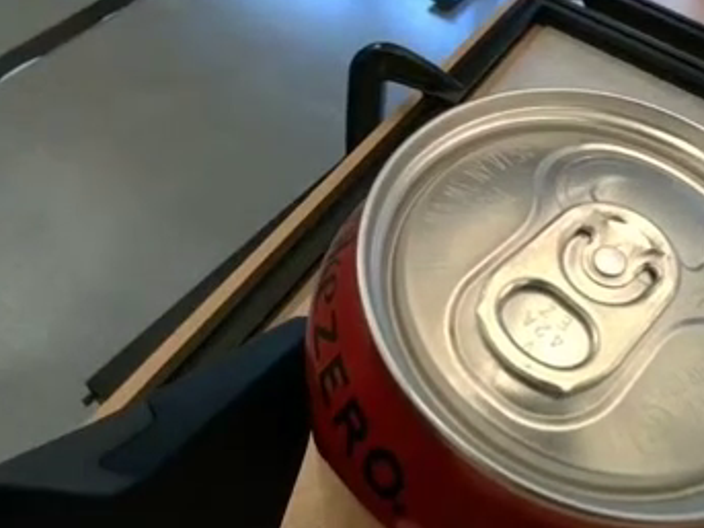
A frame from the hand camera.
(1) What's the camera depth reading for the surface at 684,465, in inches?
Solution: 2.7 inches
(2) please estimate depth for the surface at 9,183
Give it in inches.
Solution: 58.8 inches
(3) I want the one farther from the camera, the surface at 696,183 or the surface at 643,29.
Solution: The surface at 643,29
